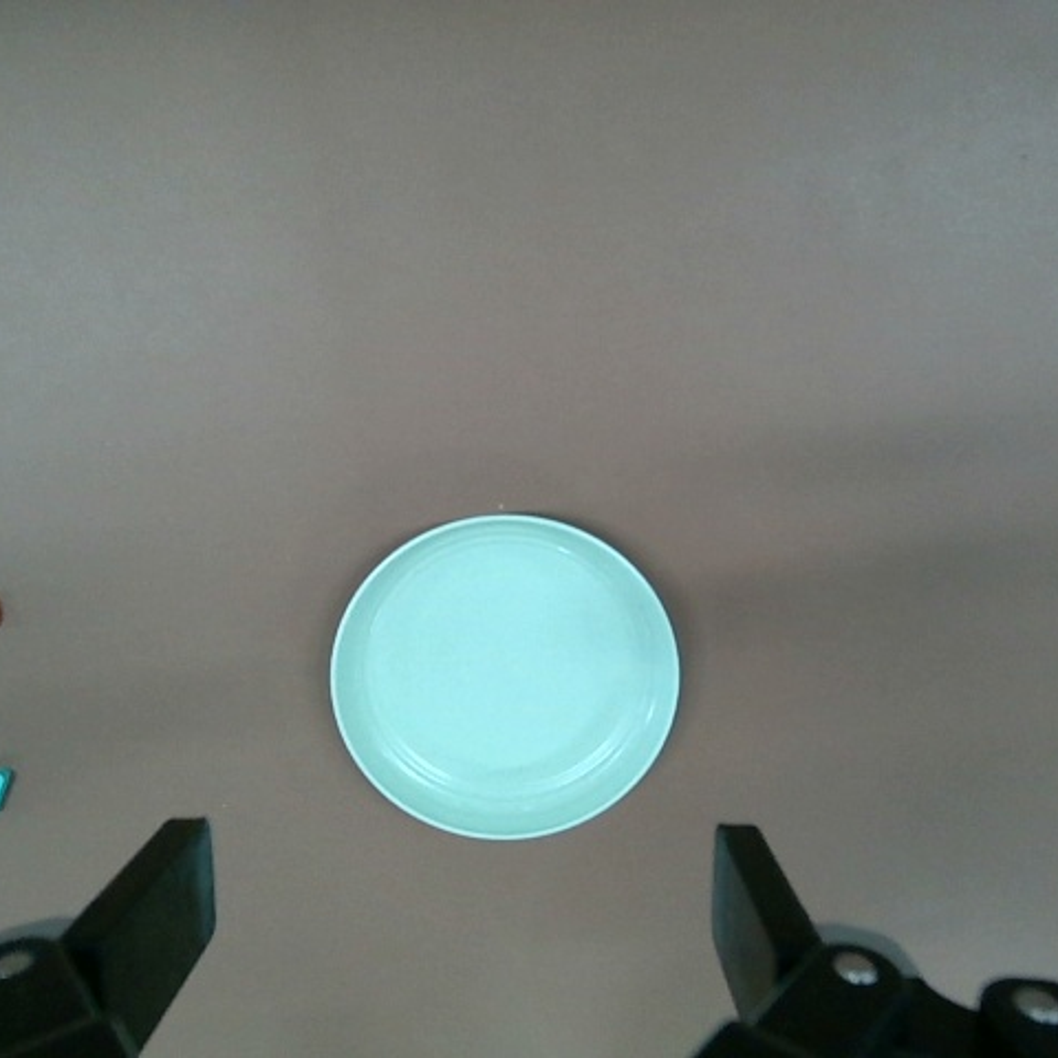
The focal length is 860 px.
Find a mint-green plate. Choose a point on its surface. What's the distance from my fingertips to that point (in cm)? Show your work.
Where the fingertips would meet: pixel (471, 843), depth ≈ 16.4 cm
Mint-green plate: pixel (505, 660), depth ≈ 50.5 cm
Ahead = object depth − fingertip depth = 50.5 − 16.4 = 34.1 cm
Right of the fingertips ≈ -0.2 cm
Down from the fingertips ≈ 1.6 cm
Total distance = √(ahead² + right² + down²) = √(34.1² + (-0.2)² + 1.6²) = 34.1 cm
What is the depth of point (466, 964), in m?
0.557
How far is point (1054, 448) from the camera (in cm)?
48.5
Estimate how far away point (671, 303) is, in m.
0.463
